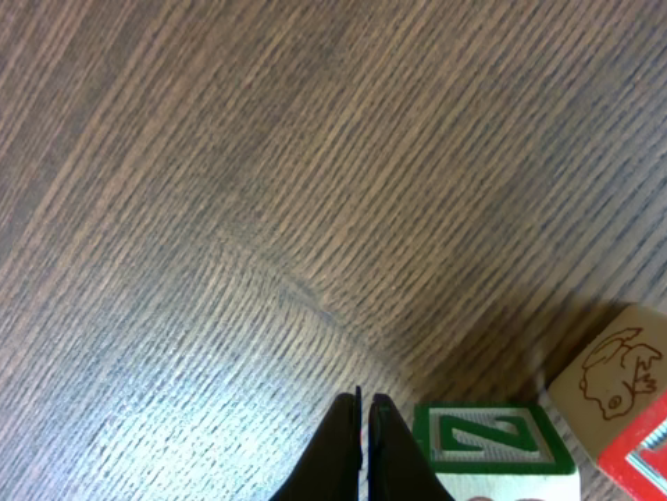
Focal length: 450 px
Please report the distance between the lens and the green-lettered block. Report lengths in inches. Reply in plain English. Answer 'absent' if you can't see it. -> Measured from the camera, the green-lettered block is 3.6 in away.
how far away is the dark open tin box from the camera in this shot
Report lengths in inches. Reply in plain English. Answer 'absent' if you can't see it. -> absent
